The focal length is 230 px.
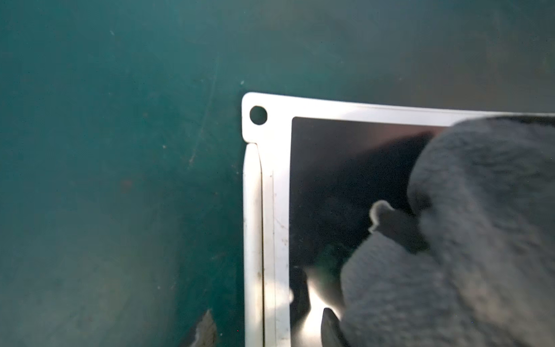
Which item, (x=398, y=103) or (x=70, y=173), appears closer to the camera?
(x=70, y=173)

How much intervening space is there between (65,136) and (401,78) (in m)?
0.153

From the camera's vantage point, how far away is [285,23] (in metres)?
0.106

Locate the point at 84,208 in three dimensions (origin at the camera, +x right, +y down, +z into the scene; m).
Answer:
(-0.079, 0.014, 0.088)

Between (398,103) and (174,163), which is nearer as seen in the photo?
(174,163)

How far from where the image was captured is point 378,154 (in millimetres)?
114

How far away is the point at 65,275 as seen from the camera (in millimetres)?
86

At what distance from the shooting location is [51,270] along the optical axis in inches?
3.36

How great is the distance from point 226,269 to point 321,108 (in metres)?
0.082

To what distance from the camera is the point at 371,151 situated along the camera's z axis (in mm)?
113

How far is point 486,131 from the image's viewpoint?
0.073m

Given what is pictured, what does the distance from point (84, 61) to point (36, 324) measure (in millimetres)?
102

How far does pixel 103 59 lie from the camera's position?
0.091 meters

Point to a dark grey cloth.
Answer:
(472, 245)

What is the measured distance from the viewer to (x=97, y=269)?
0.291 ft

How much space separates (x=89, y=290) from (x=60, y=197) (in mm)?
38

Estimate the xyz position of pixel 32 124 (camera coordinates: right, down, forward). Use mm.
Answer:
(-97, -18, 85)
